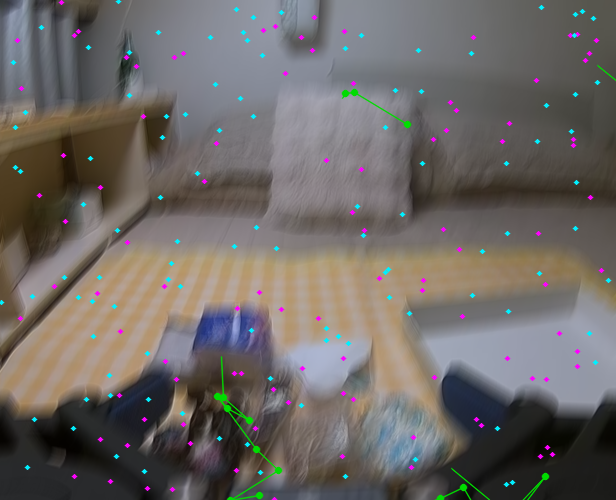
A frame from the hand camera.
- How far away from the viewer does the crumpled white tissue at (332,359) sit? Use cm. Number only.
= 46.7
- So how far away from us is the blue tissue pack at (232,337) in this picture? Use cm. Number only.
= 42.1
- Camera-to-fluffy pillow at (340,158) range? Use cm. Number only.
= 95.8
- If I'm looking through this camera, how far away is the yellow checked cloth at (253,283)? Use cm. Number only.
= 69.4
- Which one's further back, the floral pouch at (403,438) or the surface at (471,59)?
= surface at (471,59)
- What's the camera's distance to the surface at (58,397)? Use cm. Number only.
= 37.8
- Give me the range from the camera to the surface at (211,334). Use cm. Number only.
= 42.4
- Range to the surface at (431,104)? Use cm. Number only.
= 138.9
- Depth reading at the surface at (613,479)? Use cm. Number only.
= 4.9
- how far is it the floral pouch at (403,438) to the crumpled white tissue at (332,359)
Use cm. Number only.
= 16.6
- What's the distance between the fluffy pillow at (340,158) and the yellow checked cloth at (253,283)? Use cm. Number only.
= 41.9
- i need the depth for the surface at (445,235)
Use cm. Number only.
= 89.3
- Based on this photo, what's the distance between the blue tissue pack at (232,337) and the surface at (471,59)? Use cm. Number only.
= 140.4
